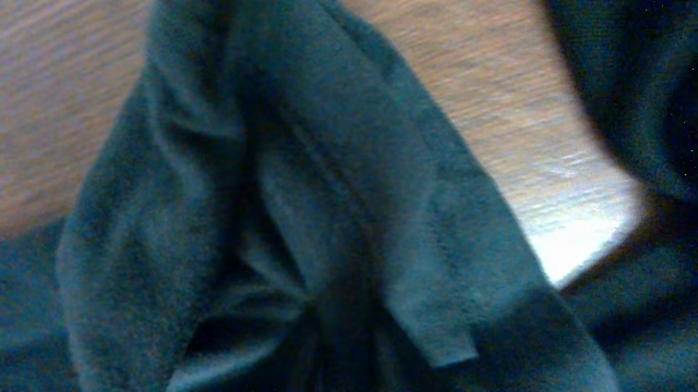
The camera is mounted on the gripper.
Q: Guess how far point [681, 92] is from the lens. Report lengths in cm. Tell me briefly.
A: Around 7.8 centimetres.
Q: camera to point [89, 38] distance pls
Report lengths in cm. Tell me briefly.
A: I'd say 10.9 centimetres.
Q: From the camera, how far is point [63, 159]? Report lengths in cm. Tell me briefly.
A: 11.7 centimetres from the camera.
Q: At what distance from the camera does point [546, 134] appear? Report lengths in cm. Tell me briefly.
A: Somewhere near 9.3 centimetres.
